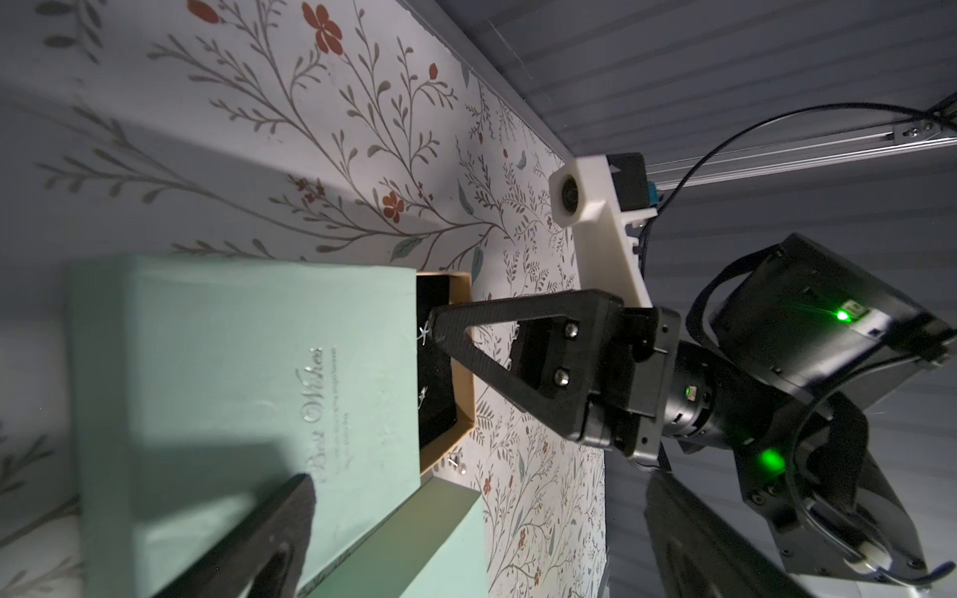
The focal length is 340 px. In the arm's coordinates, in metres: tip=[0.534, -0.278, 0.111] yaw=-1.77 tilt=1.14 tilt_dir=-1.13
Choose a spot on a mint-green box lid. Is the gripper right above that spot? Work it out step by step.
Mint-green box lid: pixel (243, 366)
Spot straight below the gripper: (357, 457)
Gap right in the picture ≈ -0.040 m
Gap up in the picture ≈ 0.033 m
Picture right, in the arm's axes = (cos(yaw), sin(yaw)) = (cos(-1.77), sin(-1.77)) = (-0.198, -0.980)
Picture up, in the arm's axes = (-sin(yaw), cos(yaw)) = (0.980, -0.198)
Move = gap right * picture right + gap up * picture up = -0.040 * (-0.198, -0.980) + 0.033 * (0.980, -0.198) = (0.040, 0.033) m
Target = tip + move = (0.534, -0.278) + (0.040, 0.033) = (0.574, -0.245) m
Length of the move = sqrt(0.040^2 + 0.033^2) = 0.052 m
Lined up (within 0.02 m)? 0.052 >= 0.02, so no
